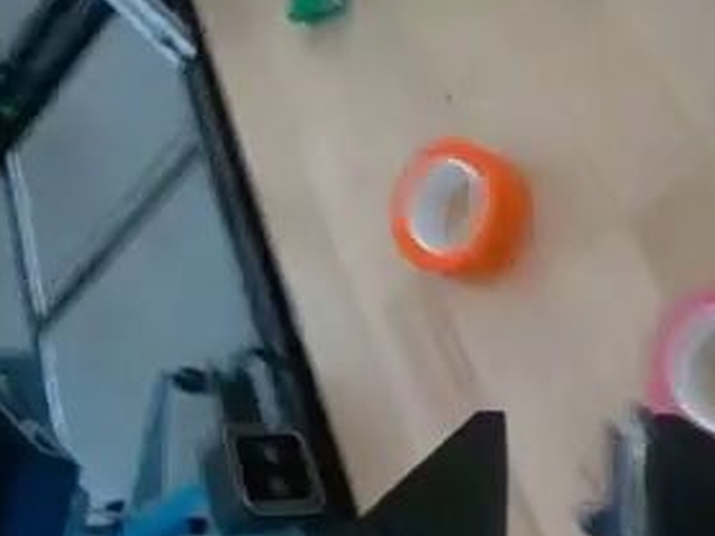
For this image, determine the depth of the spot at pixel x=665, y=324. 31.0 cm
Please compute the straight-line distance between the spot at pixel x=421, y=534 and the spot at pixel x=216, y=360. 44.2 cm
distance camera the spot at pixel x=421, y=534 7.0 cm
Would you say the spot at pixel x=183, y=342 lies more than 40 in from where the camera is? no
